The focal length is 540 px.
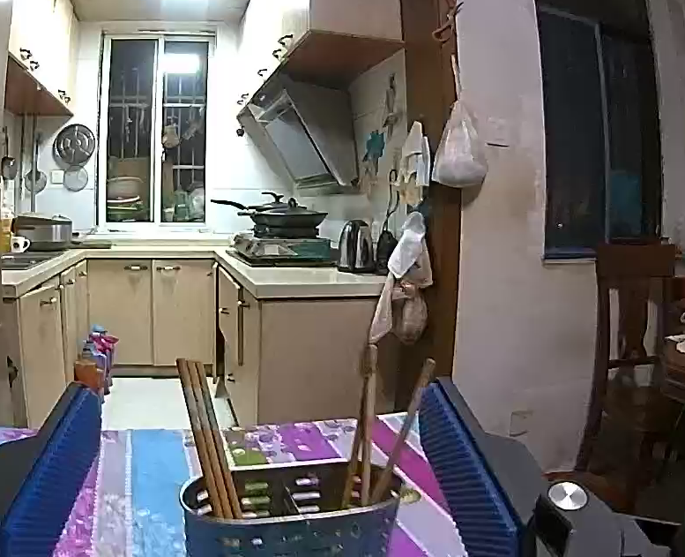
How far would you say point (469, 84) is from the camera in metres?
1.616

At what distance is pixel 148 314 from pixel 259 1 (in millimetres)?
1896

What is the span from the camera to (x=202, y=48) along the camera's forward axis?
3.478 meters

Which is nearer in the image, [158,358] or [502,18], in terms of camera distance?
[502,18]

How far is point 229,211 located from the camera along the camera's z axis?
353.3cm

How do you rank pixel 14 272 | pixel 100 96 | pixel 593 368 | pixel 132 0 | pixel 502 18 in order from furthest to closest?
pixel 100 96 > pixel 132 0 > pixel 593 368 > pixel 14 272 > pixel 502 18

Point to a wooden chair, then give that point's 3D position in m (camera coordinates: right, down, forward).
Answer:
(630, 337), at (1.133, 0.242, 1.904)

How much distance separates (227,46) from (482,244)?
2.631 m

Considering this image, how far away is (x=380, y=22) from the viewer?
179.8 centimetres

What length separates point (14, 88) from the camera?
2227 millimetres

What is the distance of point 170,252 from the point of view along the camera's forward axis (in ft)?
10.033

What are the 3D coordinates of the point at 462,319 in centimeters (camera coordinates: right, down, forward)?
(38.1, 13.3, 169.3)

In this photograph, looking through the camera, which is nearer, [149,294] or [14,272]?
[14,272]

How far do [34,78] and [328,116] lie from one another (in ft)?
4.571

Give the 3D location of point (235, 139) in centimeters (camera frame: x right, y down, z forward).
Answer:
(-71.2, -93.8, 355.3)

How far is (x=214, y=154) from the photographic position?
359.0cm

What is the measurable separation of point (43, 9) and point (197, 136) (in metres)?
1.570

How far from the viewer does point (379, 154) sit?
2182 millimetres
